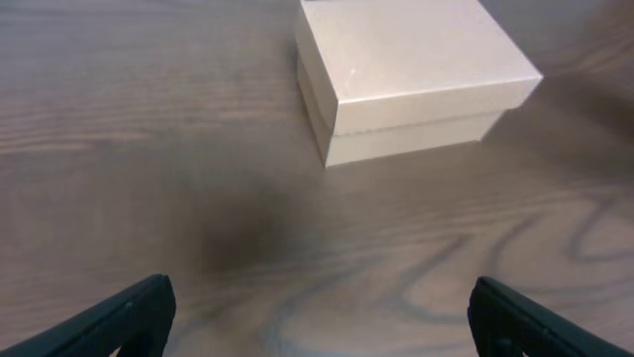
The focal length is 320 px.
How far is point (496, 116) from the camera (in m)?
0.337
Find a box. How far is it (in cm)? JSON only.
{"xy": [414, 70], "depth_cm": 27.0}
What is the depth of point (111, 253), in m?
0.269
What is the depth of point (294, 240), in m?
0.292
